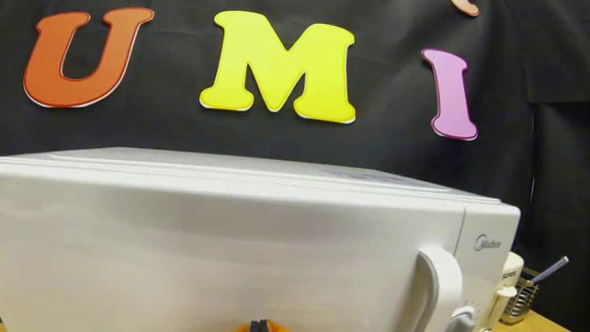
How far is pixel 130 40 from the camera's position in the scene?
1.724ft

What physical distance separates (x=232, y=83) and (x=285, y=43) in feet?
0.559

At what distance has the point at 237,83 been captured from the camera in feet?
1.979

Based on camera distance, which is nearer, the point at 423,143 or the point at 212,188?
the point at 212,188

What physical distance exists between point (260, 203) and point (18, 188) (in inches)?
4.98

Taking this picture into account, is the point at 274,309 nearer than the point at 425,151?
Yes

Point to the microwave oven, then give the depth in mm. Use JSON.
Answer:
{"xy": [233, 267], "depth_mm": 126}

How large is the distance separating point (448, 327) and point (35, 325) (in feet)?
0.950

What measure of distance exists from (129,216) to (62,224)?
0.126 ft

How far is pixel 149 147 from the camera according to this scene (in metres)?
0.547

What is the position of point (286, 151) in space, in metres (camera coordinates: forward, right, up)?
(0.621, -0.018, 0.036)

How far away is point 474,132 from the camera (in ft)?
2.300

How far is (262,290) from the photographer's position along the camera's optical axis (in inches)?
5.12

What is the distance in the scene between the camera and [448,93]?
690 millimetres

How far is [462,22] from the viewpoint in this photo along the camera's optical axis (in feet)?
2.426

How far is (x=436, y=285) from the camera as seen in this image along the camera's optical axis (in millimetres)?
131

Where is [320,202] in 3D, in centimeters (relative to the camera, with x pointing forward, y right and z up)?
(13.3, 1.2, -1.9)

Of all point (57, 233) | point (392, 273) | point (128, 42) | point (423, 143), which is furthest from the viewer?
point (423, 143)
